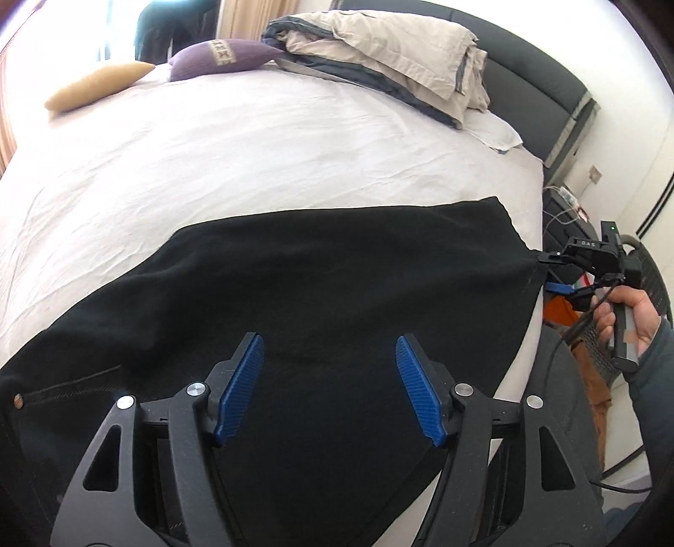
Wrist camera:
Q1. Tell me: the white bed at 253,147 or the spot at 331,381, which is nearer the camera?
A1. spot at 331,381

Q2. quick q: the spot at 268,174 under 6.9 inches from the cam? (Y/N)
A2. N

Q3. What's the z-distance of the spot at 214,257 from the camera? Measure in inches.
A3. 7.1

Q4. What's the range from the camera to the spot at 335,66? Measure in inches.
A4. 31.4

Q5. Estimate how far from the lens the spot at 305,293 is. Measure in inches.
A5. 7.8

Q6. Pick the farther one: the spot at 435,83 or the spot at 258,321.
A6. spot at 435,83

